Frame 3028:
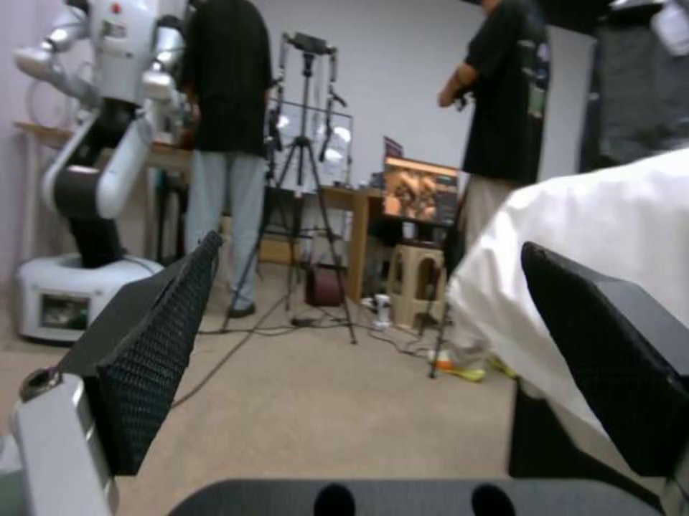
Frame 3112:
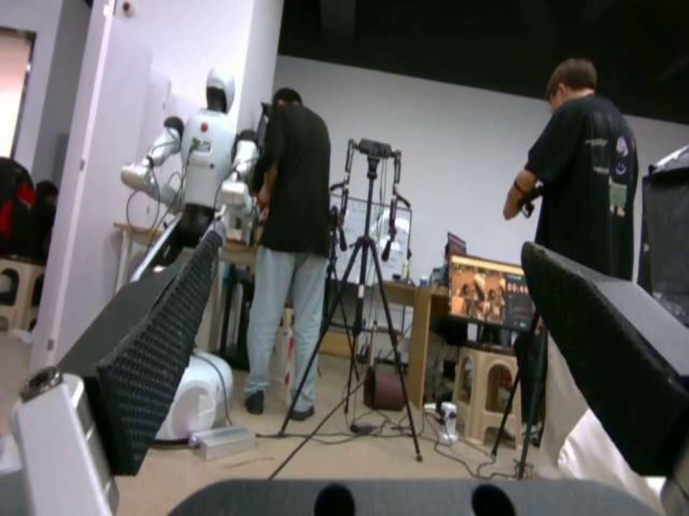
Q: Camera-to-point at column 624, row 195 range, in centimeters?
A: 152 centimeters from the camera.
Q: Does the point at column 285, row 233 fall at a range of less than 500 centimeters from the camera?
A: yes
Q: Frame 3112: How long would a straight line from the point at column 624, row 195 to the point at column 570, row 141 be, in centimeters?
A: Approximately 29 centimeters.
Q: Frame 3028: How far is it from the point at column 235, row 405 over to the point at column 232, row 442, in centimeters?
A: ~20 centimeters
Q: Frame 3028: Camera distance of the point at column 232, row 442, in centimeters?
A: Roughly 97 centimeters from the viewpoint.
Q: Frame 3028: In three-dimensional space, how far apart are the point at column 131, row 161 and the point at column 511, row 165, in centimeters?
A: I get 170 centimeters.
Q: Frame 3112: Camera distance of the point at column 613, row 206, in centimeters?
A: About 150 centimeters.
